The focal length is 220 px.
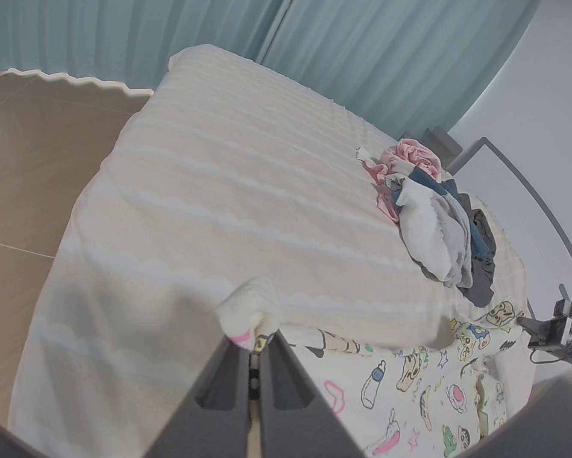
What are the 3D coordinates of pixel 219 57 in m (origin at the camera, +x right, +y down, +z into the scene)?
(-0.216, -0.596, 0.614)

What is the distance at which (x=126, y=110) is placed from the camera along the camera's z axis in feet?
2.685

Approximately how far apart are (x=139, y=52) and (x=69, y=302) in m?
1.309

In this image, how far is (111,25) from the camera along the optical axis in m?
0.611

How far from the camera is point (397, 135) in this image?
5.363 feet

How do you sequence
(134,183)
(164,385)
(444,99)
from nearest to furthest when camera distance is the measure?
(164,385)
(134,183)
(444,99)

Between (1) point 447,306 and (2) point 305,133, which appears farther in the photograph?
(2) point 305,133

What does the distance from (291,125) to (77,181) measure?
70.3cm

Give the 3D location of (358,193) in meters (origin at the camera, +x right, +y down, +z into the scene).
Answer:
(0.147, -0.069, 0.441)

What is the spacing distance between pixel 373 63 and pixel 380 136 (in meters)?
0.556

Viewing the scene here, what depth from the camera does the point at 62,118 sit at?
581 millimetres

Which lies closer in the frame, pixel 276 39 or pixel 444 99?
pixel 276 39

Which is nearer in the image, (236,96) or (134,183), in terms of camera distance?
(134,183)

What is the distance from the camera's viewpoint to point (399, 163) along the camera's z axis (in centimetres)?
53.0

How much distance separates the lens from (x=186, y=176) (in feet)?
0.789

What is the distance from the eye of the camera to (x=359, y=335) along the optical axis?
0.768 feet

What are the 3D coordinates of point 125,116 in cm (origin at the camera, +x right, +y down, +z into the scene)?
(-74.6, -52.8, 79.7)

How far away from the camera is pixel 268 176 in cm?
32.2

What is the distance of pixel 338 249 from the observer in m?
0.304

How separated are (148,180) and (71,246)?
0.106 meters

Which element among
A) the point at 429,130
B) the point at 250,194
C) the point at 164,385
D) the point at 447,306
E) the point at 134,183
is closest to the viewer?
the point at 164,385

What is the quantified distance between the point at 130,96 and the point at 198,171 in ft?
3.786

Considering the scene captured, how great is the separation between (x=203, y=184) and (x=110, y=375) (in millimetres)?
208
